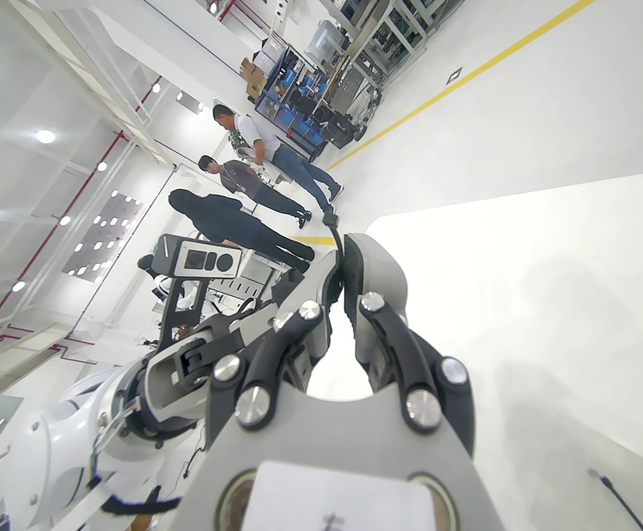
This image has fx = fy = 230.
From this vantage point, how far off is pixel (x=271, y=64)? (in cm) roughly 462.8cm
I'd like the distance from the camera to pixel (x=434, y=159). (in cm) roughly 173.0cm
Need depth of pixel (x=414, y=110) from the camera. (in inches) roughly 93.9in
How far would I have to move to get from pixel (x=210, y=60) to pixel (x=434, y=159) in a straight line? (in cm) roughly 518.3cm
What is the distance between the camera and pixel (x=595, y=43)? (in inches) roughly 42.5in
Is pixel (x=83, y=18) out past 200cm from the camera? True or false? true
